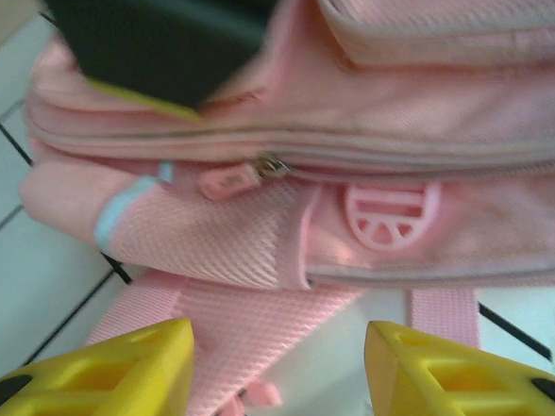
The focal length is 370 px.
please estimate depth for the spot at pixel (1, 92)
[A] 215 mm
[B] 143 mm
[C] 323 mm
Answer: C
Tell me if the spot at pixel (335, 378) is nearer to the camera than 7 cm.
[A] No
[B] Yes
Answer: A
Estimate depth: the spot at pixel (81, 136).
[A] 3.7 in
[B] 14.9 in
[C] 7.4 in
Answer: C
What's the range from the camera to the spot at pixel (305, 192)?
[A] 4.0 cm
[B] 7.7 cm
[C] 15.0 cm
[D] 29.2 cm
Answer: C
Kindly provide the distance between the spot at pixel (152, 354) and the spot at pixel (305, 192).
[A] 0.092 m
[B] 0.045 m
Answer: A
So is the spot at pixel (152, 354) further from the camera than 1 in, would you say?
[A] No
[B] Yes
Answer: B
